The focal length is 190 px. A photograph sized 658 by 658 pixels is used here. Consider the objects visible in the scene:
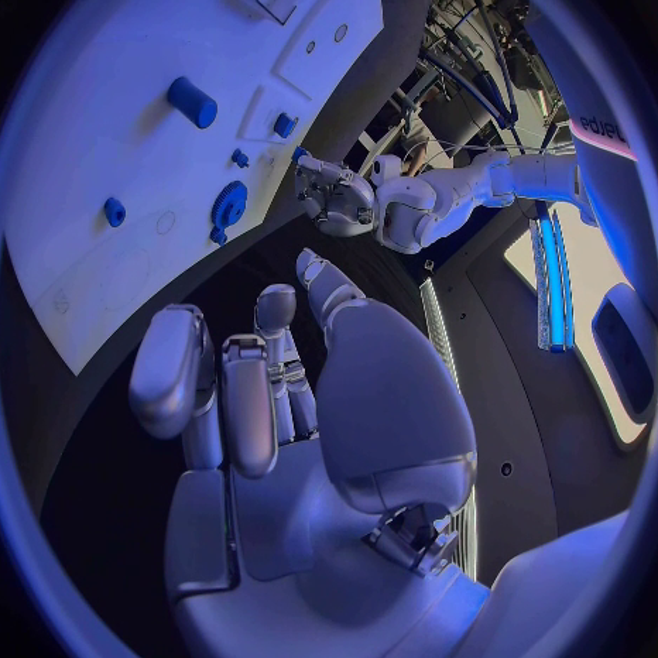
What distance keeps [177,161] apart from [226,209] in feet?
0.34

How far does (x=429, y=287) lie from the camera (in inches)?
96.21

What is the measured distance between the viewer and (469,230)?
2.11 meters

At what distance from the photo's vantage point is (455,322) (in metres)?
1.82

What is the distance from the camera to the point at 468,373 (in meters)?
1.44

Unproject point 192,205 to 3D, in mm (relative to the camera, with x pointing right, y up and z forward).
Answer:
(-154, 112, 165)

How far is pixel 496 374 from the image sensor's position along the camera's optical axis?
1190mm

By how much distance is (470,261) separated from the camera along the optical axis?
197.5 centimetres

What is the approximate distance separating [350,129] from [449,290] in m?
2.24

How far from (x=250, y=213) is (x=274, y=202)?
95mm

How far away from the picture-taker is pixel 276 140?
0.679 feet

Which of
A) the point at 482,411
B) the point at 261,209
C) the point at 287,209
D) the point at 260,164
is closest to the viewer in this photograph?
the point at 260,164

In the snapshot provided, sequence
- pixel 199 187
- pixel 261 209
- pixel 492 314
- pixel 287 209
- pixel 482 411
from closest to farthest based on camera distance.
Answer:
pixel 199 187, pixel 261 209, pixel 287 209, pixel 482 411, pixel 492 314

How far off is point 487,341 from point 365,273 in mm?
1281

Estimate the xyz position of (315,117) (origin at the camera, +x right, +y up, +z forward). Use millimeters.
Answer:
(-22, 289, 248)

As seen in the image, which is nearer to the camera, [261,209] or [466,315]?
[261,209]

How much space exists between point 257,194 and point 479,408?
5.772 ft

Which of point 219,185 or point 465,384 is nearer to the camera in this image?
point 219,185

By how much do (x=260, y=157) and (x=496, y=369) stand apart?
184.9 centimetres

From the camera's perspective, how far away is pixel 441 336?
1.91 meters

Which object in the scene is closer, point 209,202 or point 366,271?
point 209,202

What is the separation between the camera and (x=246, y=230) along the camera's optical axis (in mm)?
344

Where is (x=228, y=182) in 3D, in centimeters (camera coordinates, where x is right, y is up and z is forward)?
(-13.0, 15.1, 19.7)
